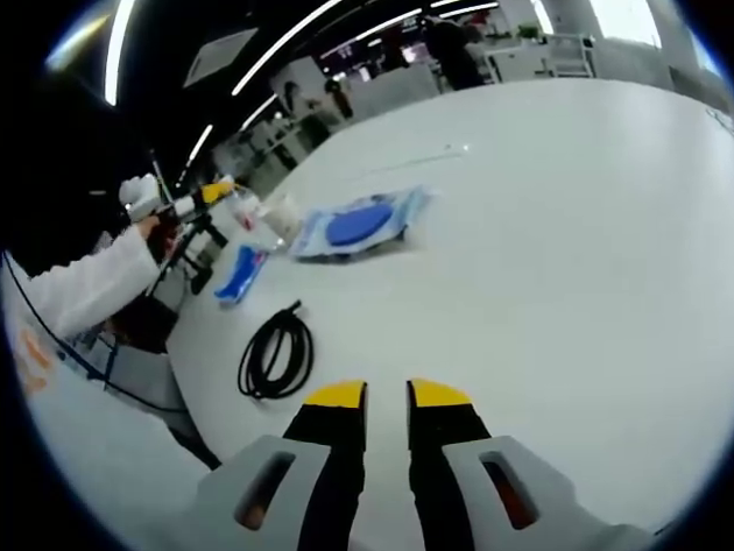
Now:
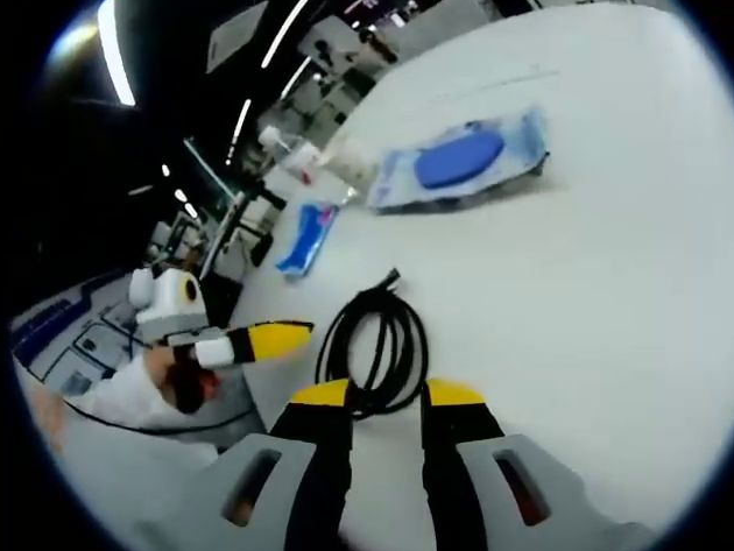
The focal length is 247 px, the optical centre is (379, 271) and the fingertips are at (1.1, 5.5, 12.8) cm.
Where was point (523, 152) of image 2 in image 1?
[397, 223]
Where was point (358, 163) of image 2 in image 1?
[289, 218]
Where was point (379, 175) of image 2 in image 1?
[302, 230]
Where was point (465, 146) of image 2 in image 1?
[365, 214]
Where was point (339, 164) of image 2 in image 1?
[275, 218]
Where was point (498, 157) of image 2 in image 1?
[382, 226]
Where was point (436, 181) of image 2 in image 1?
[338, 240]
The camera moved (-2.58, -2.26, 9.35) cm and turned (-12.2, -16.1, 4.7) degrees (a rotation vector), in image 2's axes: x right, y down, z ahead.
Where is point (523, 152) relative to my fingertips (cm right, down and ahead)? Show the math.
Match in image 1: (397, 223)
Lens distortion: too large to triangulate
Estimated depth ≈ 15.9 cm
Right of the camera ≈ 11.8 cm
Down from the camera ≈ -9.7 cm
Offset = (right, down, depth) - fingertips = (11.8, -9.7, 15.9) - (1.1, 5.5, 12.8) = (10.7, -15.2, 3.1) cm
Between the fingers? no
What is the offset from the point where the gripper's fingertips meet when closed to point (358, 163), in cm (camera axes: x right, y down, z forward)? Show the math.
Match in image 1: (289, 218)
Lens distortion: small
With the camera's turn undone = (289, 218) rotated by (12.2, 16.1, -4.7) degrees = (353, 170)
Disparity in y = 170 - 163 = 7 px, too small to triangulate
Estimated depth ≈ 29.6 cm
Right of the camera ≈ -2.7 cm
Down from the camera ≈ -13.8 cm
Offset = (right, down, depth) - fingertips = (-2.7, -13.8, 29.6) - (1.1, 5.5, 12.8) = (-3.8, -19.3, 16.8) cm
Between the fingers? no
